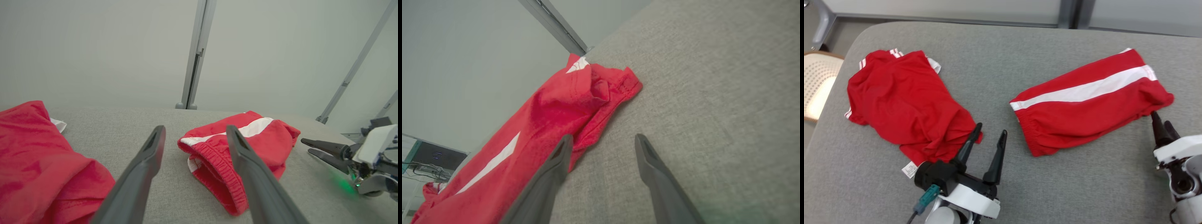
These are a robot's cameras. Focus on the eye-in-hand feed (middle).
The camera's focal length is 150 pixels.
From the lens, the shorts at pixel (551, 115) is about 0.133 meters away.
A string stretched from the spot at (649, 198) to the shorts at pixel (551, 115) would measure 0.098 meters.
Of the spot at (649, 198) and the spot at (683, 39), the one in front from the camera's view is the spot at (649, 198).
